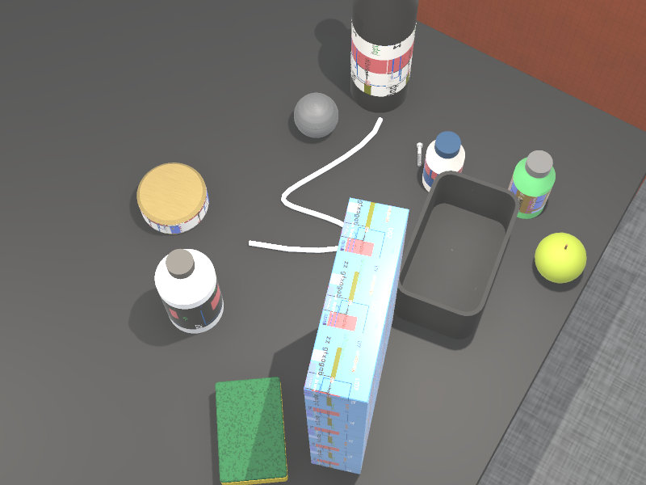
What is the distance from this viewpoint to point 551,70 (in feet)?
5.411

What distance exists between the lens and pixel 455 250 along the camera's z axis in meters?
1.255

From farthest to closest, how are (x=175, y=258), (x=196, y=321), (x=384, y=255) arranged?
(x=196, y=321) > (x=175, y=258) > (x=384, y=255)

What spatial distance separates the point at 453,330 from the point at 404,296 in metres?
0.079

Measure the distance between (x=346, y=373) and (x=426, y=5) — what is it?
961 mm

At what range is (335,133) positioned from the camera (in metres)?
1.326

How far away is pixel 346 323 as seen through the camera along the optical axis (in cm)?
90.0

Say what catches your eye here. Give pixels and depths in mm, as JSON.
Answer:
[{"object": "bottle", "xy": [442, 157], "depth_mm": 1215}, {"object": "can", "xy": [173, 198], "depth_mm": 1252}]

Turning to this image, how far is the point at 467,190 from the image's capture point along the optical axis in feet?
4.039

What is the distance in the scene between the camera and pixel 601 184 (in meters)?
1.292

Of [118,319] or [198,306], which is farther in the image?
[118,319]

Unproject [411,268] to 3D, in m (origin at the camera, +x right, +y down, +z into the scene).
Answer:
(0.107, 0.032, 1.246)

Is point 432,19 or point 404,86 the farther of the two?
point 432,19

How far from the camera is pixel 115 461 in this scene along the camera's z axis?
1.159m

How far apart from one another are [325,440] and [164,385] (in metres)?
0.246

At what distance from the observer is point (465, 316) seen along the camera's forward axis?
1.140 m

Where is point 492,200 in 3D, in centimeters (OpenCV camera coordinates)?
(20.2, -5.0, 122.7)

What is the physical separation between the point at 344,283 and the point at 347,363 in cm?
7.4
